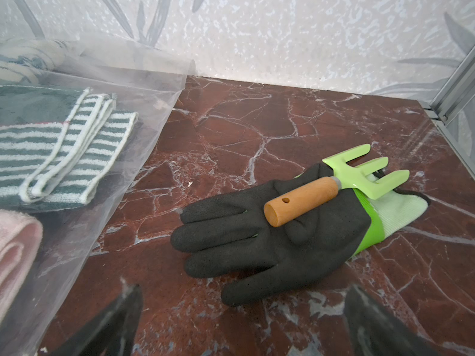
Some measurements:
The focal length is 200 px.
Query: Gripper vs the striped green-and-white towel @ (43, 139) in the camera picture: move up or move down to point straight at it?
Result: Up, in the image.
Query: Say whether the striped green-and-white towel @ (43, 139) is left of the gripper. Return a boolean.
Result: True
Query: How far off are the gripper fingertips from the pink towel @ (13, 241) in centimetres? Roughly is fine.
Result: I estimate 19 centimeters.
Query: camera to the striped green-and-white towel @ (43, 139) distance pls
Answer in centimetres. Roughly is fine.
Result: 23 centimeters or so.
